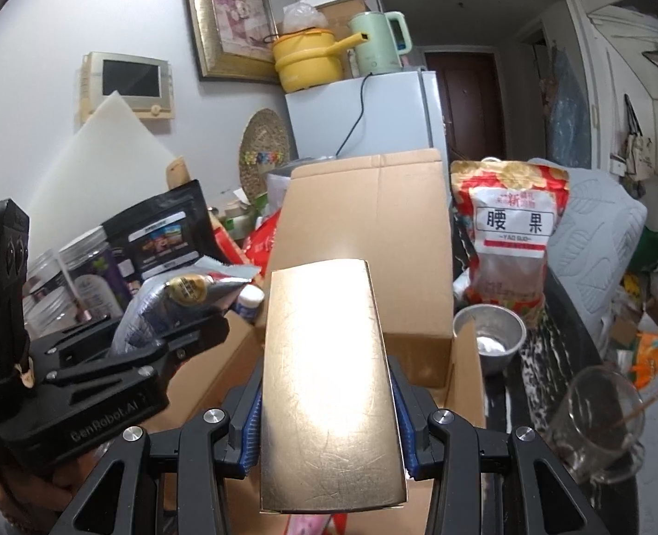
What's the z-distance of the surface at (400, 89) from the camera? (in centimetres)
About 74.9 cm
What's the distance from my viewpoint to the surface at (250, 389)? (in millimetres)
About 89 mm
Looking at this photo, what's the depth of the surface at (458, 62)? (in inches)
About 100.9 in
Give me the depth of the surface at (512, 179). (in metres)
About 0.307 m
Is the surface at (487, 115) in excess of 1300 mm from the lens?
Yep
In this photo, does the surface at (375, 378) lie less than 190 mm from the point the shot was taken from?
Yep
